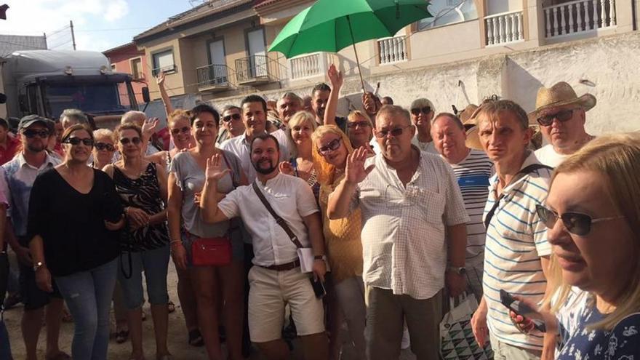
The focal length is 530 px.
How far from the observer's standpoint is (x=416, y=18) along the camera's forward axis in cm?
579

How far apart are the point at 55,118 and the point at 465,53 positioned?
11.0m

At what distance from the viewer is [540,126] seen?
140 inches

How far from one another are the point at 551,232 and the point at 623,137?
291mm

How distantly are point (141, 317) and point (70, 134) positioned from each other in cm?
150

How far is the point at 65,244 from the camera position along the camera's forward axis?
3383 millimetres

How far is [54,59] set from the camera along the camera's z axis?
1080cm

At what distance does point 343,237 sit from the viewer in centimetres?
352

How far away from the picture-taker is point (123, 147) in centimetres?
395

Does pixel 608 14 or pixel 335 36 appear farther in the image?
pixel 608 14

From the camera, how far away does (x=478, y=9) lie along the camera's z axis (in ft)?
49.1

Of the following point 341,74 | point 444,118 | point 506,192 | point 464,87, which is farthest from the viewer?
point 464,87

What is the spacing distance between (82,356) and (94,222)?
86 centimetres

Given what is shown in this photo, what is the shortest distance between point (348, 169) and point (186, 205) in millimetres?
1468

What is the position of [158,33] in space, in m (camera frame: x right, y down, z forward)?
(-7.90, -7.17, 25.94)

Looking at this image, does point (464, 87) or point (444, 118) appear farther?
point (464, 87)

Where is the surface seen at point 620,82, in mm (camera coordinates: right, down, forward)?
(4681, -1517, 8234)

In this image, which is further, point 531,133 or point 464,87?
point 464,87

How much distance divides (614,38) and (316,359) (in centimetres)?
731

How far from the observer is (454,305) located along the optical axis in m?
3.28

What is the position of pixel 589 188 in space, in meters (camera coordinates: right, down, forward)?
(0.64, 0.02, 1.27)

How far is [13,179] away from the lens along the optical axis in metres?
4.18

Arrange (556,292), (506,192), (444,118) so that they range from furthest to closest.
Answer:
(444,118), (506,192), (556,292)
